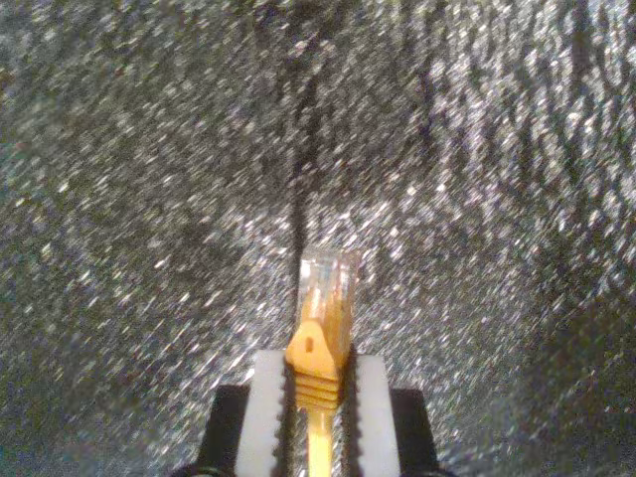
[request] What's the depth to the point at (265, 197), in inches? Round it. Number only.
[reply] 9
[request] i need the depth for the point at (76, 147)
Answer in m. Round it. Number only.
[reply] 0.22
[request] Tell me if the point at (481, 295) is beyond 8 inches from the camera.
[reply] Yes
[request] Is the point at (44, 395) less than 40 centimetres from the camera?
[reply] Yes
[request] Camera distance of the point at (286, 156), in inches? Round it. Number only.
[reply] 9
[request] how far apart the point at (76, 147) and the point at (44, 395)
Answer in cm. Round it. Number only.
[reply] 11
